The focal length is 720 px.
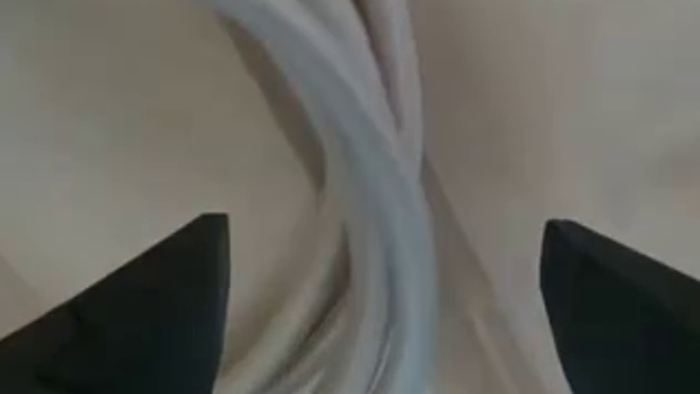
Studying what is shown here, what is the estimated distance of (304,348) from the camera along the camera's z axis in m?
0.14

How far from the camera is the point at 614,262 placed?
0.09m

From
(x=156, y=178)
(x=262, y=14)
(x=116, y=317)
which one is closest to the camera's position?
(x=116, y=317)

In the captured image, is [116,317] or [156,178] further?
[156,178]

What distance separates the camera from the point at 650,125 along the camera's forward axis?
12.8 centimetres

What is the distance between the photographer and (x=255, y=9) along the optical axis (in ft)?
0.35

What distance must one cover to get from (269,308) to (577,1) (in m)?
0.08

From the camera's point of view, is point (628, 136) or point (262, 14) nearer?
point (262, 14)

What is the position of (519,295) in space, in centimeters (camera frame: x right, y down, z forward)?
(3.3, 1.9, 14.5)

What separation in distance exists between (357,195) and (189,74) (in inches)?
1.39

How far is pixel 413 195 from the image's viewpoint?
0.12 meters

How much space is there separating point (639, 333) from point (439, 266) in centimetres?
6.0

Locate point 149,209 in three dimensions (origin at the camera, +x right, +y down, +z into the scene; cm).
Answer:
(-3.7, 0.2, 13.1)

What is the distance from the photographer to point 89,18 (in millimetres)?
115

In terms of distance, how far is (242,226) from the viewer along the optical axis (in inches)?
5.25

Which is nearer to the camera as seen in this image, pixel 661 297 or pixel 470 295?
pixel 661 297

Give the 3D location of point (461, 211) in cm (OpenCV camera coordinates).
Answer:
(2.1, 0.2, 13.5)

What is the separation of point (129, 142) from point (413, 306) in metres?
0.06

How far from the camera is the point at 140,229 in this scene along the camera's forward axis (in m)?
0.13

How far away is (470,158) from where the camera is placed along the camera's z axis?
0.427 feet

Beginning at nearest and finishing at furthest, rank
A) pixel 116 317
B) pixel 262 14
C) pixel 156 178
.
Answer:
1. pixel 116 317
2. pixel 262 14
3. pixel 156 178
